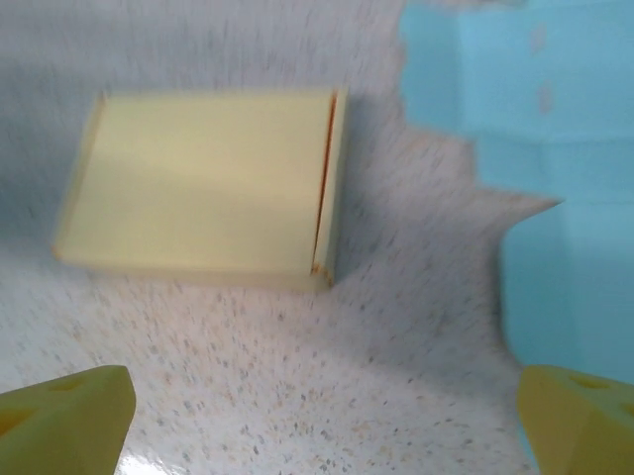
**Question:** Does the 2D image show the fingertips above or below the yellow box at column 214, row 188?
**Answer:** Below.

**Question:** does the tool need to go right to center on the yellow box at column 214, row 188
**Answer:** Nope.

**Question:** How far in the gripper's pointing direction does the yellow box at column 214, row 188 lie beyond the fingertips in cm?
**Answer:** 12.5 centimetres.

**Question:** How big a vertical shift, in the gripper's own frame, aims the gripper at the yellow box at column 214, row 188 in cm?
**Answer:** 0.8 centimetres up.

